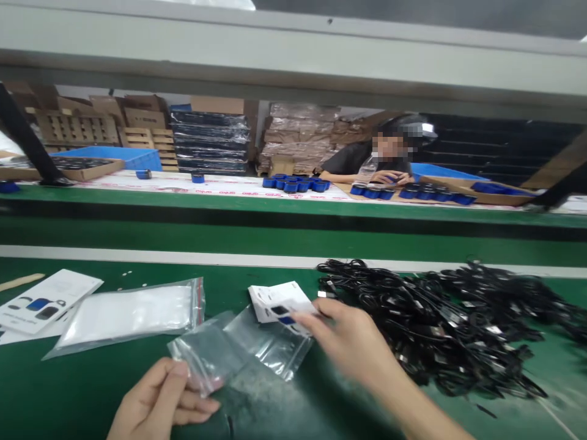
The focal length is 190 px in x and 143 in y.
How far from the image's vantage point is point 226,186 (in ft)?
2.736

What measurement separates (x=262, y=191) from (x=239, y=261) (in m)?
0.526

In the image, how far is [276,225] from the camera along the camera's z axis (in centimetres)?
66.4

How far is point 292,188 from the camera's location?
851mm

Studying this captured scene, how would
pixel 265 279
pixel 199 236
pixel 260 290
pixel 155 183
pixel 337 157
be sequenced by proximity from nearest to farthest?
pixel 260 290 < pixel 265 279 < pixel 199 236 < pixel 155 183 < pixel 337 157

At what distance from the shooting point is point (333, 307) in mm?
220

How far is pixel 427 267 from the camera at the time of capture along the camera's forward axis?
0.513 m

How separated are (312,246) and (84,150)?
173.1 centimetres

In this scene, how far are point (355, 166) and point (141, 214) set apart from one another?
3.725 feet

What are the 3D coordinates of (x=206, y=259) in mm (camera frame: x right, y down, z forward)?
(-177, 109, 366)

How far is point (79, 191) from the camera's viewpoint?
0.577 metres

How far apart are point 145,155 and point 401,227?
1.618 metres

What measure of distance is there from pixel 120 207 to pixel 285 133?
316.9 cm

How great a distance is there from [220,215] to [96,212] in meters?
0.407

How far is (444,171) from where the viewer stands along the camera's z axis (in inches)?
64.97

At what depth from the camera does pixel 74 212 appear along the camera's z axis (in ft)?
1.632

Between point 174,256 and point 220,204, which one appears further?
point 220,204

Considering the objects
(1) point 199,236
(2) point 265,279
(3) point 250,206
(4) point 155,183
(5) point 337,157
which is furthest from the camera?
(5) point 337,157

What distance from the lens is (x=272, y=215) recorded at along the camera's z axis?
653mm

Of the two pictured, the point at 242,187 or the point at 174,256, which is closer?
the point at 174,256

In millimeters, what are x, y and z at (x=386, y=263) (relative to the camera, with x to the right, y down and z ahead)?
(214, 136, 503)

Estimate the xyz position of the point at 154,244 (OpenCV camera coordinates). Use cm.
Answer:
(-45.3, 10.6, 55.5)

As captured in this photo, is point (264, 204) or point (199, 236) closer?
point (199, 236)
